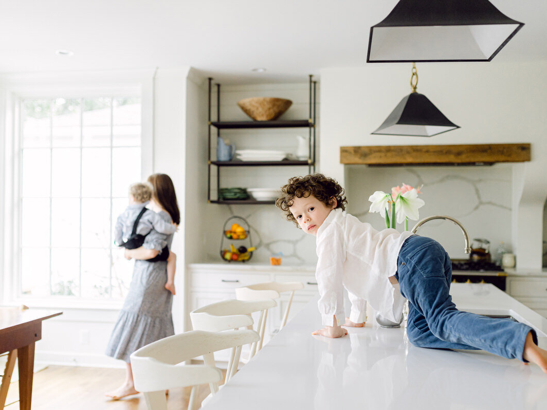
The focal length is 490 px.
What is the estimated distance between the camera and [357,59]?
3.74 metres

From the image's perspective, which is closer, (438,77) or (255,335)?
(255,335)

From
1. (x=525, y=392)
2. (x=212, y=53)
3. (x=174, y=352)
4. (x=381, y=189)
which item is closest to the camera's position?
(x=525, y=392)

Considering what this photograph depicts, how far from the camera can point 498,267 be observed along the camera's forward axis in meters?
3.76

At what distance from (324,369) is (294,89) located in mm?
3628

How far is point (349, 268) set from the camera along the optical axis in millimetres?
1523

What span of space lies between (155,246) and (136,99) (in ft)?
5.41

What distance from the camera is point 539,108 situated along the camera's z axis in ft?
12.2

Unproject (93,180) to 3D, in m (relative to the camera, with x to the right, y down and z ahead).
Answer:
(-1.55, -0.21, 4.21)

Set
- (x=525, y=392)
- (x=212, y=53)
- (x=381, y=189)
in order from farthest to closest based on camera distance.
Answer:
(x=381, y=189) > (x=212, y=53) > (x=525, y=392)

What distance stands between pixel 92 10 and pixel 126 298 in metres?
1.79

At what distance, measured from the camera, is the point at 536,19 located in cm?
296

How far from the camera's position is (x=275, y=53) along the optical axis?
3.61 meters

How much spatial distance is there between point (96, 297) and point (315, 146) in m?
2.28

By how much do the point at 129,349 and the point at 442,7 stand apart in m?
2.75

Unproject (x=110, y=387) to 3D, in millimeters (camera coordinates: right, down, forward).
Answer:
(-1148, 1282, 3446)

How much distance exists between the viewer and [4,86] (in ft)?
13.8

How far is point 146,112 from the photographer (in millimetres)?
4031

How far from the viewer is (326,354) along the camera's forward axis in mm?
1245

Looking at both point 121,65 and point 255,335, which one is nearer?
point 255,335

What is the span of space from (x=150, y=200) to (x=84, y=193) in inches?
49.0

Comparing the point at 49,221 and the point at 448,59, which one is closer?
the point at 448,59

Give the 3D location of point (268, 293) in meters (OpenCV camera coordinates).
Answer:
(-0.03, 0.41, 2.29)
